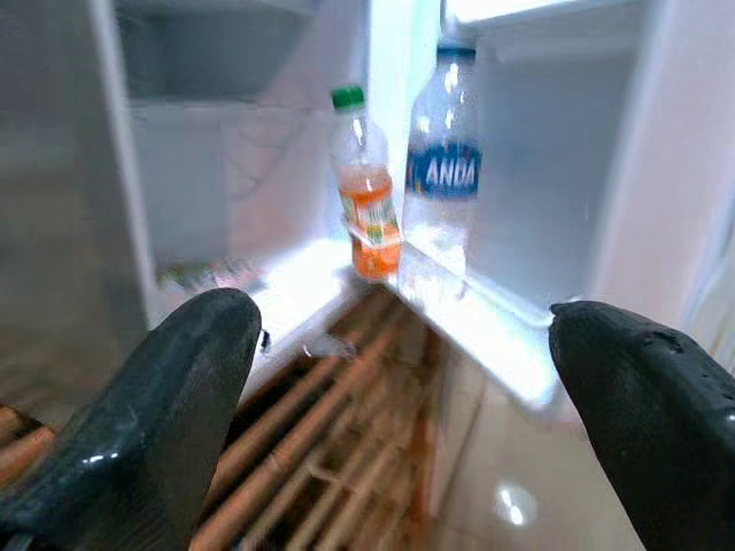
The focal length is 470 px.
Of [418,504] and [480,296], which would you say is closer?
[480,296]

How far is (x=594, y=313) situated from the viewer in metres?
0.086

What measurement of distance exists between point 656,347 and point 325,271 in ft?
1.403

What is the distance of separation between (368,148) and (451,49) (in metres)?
0.097

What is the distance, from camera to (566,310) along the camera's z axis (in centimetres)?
9.5

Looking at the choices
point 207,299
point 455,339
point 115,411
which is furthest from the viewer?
point 455,339

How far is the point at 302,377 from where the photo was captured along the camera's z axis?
0.414 metres

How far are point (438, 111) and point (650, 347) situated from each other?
309mm

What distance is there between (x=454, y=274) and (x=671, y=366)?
0.341 m

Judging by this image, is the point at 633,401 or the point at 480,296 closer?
the point at 633,401

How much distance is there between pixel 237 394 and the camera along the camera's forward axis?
92mm

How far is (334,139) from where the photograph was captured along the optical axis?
388 mm

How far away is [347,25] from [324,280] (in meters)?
0.239

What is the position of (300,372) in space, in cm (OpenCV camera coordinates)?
(-6.0, 9.1, 41.2)

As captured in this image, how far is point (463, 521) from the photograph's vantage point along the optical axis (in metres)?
0.933

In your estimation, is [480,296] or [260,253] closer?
[480,296]

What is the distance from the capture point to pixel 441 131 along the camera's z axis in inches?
13.81

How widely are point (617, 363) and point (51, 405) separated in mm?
353

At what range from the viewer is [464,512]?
0.930 metres

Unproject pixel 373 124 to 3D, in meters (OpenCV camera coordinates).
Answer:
(0.005, -0.123, 0.394)

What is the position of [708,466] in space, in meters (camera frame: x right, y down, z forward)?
(0.046, 0.026, 0.062)

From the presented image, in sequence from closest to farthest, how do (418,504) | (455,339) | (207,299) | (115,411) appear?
(115,411), (207,299), (455,339), (418,504)

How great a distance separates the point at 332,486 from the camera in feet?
1.663
